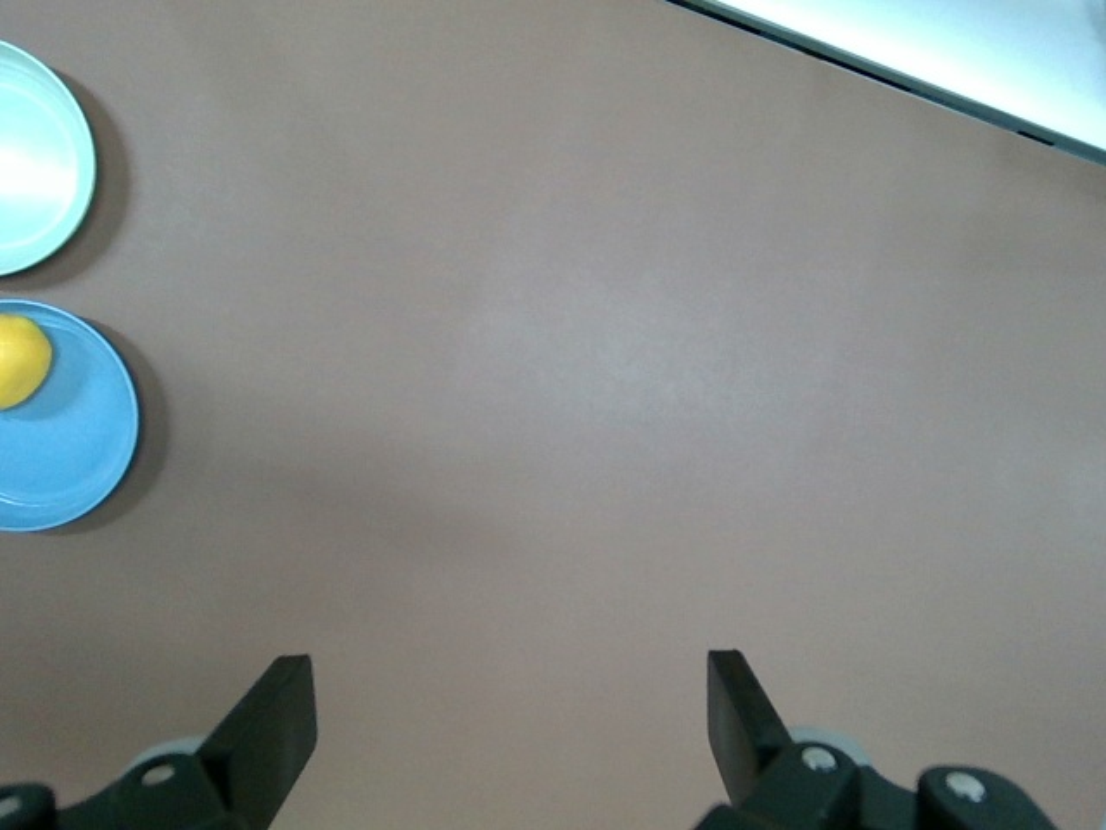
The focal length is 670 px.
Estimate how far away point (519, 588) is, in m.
0.627
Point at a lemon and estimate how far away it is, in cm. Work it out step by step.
Location: (19, 362)
Endpoints: (26, 317), (26, 398)
Size in the image = 398 − 317 = 81 px
Physical size ≈ 6.8 cm
Depth = focal length × physical size ÷ size in the image = 670 × 6.8 ÷ 81 = 56.2 cm
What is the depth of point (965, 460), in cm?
64.9
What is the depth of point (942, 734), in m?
0.658
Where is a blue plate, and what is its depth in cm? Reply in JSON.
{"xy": [78, 455], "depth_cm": 58.5}
